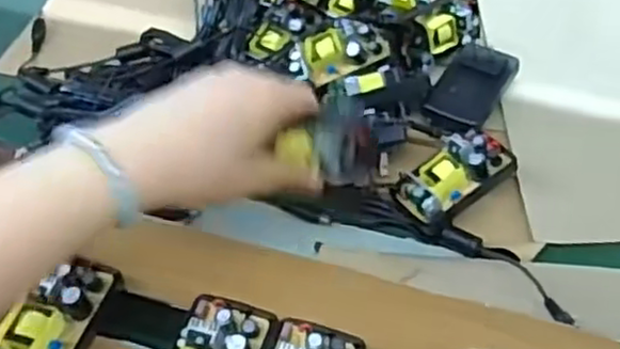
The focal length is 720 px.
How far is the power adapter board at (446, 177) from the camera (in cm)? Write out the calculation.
Endpoints: (406, 210), (498, 141)
Physical span ≈ 7.9 cm
Span in pixels = √((498 - 406)² + (210 - 141)²) = 115 px
Depth = focal length × physical span / span in pixels = 720 × 7.9 / 115 = 49.5 cm
